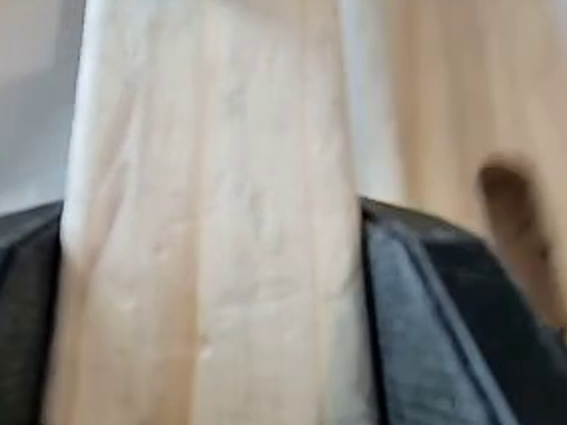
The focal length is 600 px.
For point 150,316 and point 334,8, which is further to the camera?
point 334,8

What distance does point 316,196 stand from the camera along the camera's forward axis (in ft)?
0.281

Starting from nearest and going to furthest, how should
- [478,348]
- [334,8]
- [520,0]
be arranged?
[478,348] < [334,8] < [520,0]

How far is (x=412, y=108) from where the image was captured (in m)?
0.109

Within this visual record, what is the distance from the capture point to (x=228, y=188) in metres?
0.084

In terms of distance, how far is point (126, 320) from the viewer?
0.074 meters

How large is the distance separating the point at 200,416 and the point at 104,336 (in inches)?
0.59

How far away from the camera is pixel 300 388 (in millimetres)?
74

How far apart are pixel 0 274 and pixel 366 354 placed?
4.5 centimetres

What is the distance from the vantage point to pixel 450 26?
120 mm

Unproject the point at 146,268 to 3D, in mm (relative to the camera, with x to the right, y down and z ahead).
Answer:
(-18, 7, 77)

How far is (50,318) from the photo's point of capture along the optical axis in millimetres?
75

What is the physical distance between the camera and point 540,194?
0.349ft

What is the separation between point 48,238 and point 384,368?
0.149 feet

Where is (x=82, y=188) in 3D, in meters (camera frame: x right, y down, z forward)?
(-0.028, -0.003, 0.081)

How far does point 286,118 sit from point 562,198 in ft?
0.160

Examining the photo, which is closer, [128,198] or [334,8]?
[128,198]

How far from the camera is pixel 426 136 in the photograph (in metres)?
0.107

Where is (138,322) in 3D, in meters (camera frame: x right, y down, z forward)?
(-0.018, 0.014, 0.074)

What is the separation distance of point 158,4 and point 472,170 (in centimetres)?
5.8

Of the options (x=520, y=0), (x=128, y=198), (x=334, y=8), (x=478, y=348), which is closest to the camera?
(x=478, y=348)

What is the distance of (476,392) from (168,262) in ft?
0.127
